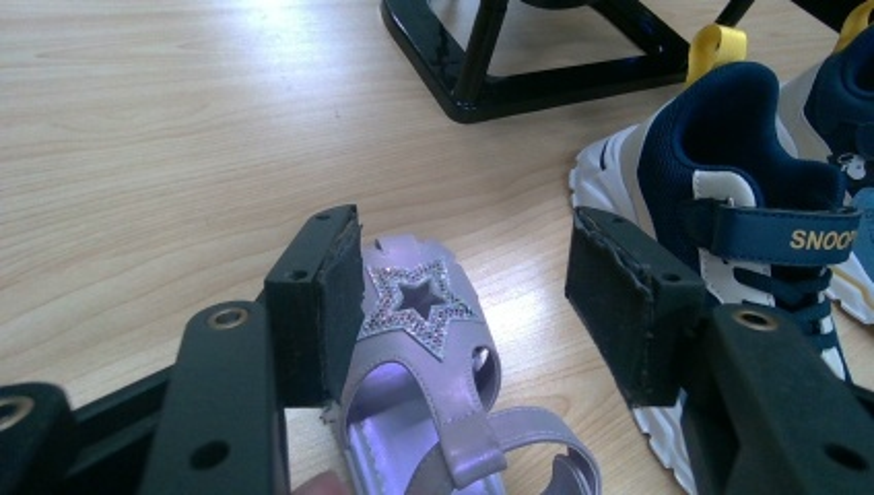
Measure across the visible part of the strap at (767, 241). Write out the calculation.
Physical size ≈ 2.1 cm
Edge pixels: (766, 263), (770, 208)
Apparent size = √((770 − 766)² + (263 − 208)²) = 55 px
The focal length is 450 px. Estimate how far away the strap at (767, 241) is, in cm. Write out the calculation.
Depth = focal length × physical size ÷ apparent size = 450 × 2.1 ÷ 55 = 17.2 cm
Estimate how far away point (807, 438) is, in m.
0.050
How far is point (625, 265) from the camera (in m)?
0.086
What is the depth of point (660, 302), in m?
0.076
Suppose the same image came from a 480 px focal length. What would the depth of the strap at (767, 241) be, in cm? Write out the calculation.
Depth = focal length × physical size ÷ apparent size = 480 × 2.1 ÷ 55 = 18.3 cm
